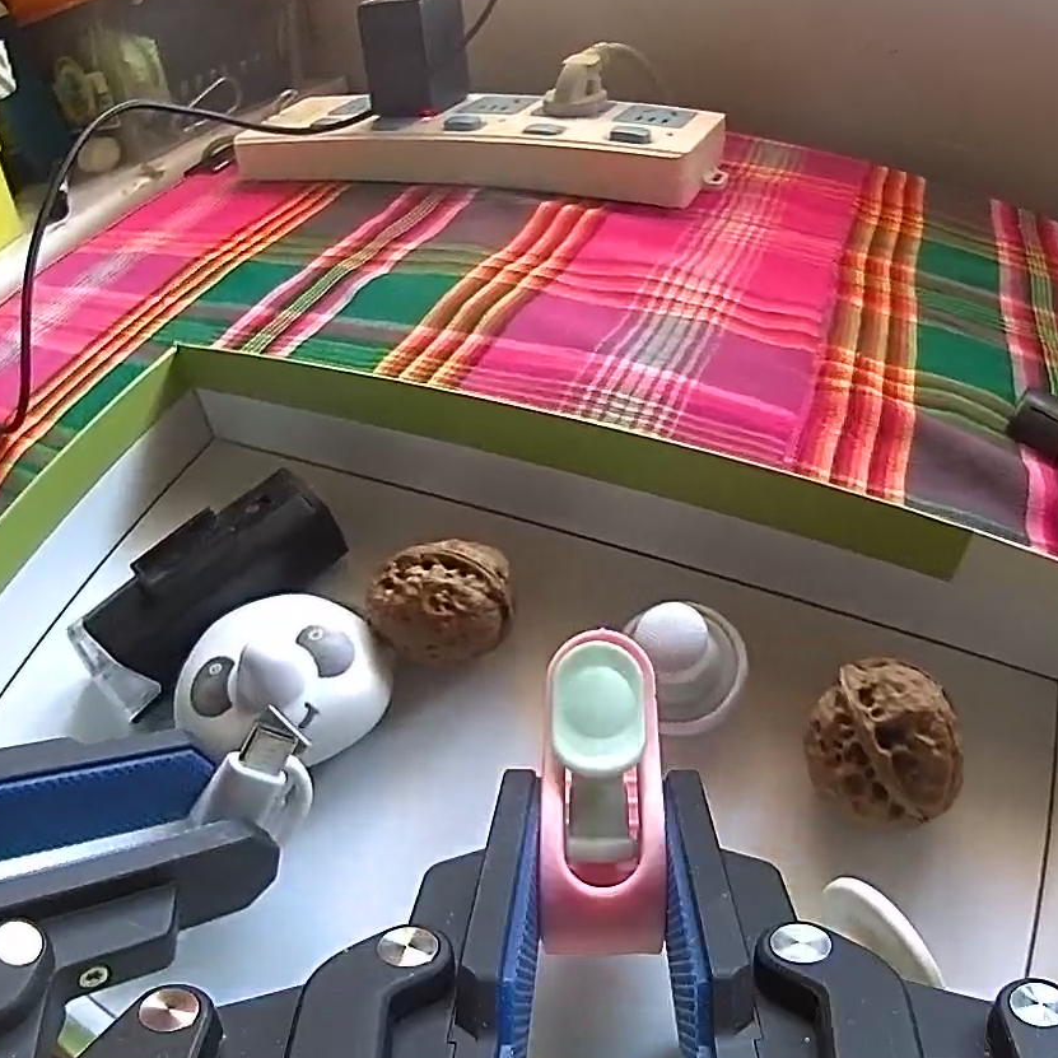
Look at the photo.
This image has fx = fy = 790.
Give your best guess for how wide the pink-and-mint clip is. [millimeters] Leave out the unit. Answer: 17
How long is the pink-and-mint clip in reality in millimeters? Leave out the unit. Answer: 50
Is the pink-and-mint clip nearer to the camera than the power strip, or the other way round? Answer: pink-and-mint clip
What's the straight distance from the pink-and-mint clip near (600, 764) over to the power strip near (629, 154) in millimeters? Leave out the unit. Answer: 275
